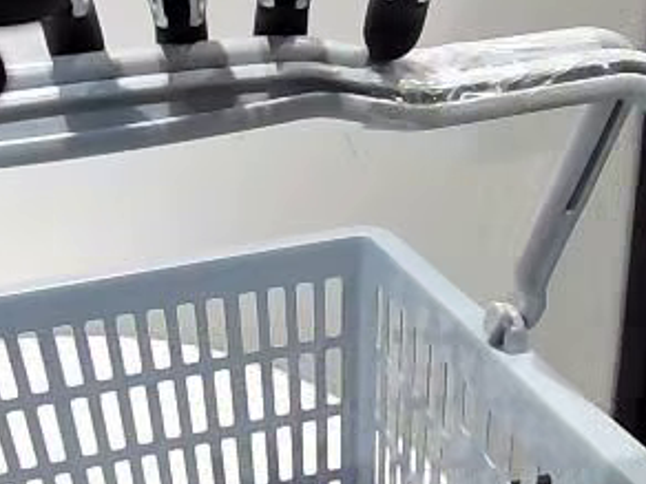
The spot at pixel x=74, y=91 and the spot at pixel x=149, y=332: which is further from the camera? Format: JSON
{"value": "spot at pixel x=149, y=332"}
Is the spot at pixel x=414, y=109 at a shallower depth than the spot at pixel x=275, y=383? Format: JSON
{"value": true}
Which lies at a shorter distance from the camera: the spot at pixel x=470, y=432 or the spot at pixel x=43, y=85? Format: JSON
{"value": "spot at pixel x=43, y=85"}
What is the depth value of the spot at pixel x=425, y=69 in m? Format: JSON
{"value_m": 0.140}
